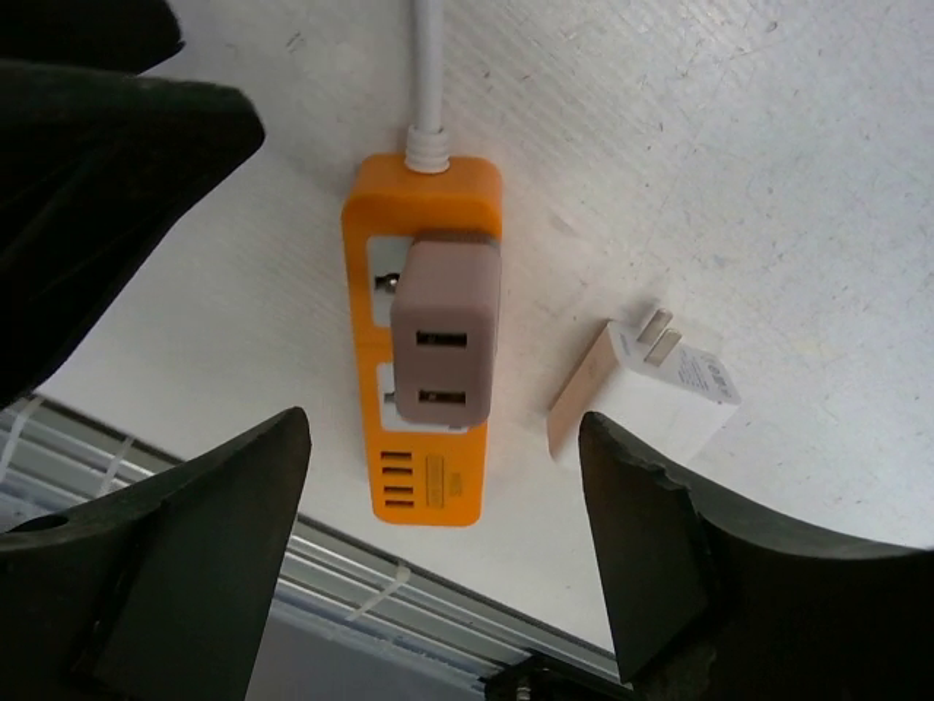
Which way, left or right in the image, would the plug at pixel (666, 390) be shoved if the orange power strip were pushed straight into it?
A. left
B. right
B
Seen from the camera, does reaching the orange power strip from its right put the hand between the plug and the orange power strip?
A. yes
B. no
A
